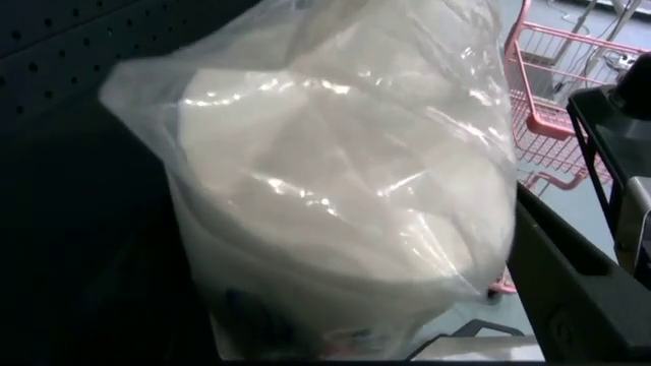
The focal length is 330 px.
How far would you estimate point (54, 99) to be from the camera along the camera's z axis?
27.4cm

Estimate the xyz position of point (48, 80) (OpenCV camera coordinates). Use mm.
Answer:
(-220, -87, 266)

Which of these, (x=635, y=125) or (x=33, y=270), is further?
(x=635, y=125)

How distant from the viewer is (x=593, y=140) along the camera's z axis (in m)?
0.430

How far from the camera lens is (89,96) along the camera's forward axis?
0.293 metres

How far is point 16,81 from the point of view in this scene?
247 mm

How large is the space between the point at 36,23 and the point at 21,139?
0.087 meters

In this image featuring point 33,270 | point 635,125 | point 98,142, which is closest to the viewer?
point 33,270

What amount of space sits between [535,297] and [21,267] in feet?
0.834

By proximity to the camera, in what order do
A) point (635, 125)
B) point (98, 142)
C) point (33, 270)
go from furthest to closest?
point (635, 125) > point (98, 142) > point (33, 270)

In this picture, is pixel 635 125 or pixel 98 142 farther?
pixel 635 125

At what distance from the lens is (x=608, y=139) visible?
0.415 m

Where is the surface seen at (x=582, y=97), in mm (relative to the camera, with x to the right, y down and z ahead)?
(364, -131, 467)

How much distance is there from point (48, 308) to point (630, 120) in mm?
617

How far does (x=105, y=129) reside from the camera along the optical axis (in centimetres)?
27.6

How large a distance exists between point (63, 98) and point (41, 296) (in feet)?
0.580

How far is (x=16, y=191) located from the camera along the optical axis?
222 millimetres

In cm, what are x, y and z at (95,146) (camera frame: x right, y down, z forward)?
(-18.0, -3.4, 26.3)

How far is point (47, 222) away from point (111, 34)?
185 mm

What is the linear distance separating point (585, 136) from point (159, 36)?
0.541 metres

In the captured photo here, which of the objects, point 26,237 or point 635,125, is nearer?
point 26,237

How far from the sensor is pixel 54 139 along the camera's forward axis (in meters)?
0.257

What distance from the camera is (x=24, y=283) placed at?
0.188 m
